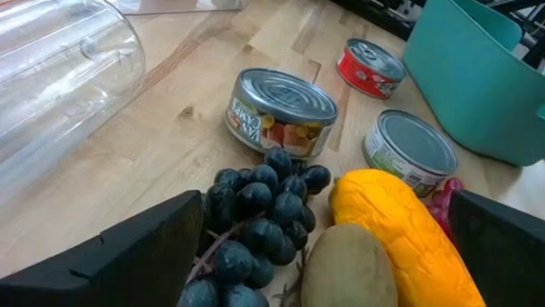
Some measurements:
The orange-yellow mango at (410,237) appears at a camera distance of 20.7 cm.
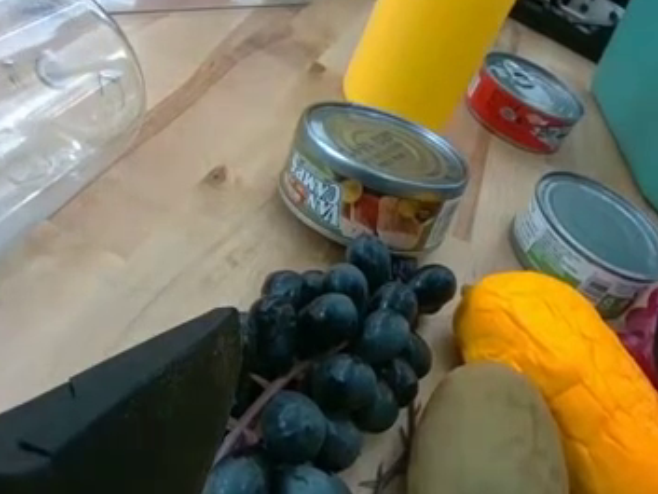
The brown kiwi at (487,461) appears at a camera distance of 17.1 cm.
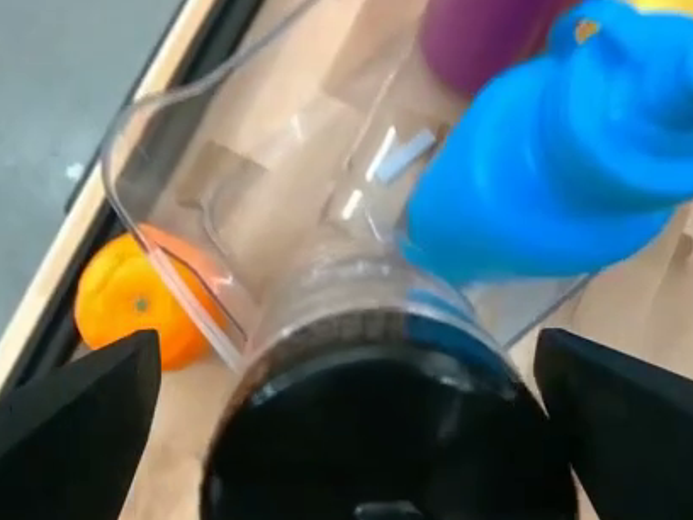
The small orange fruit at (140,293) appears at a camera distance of 25.0 cm.
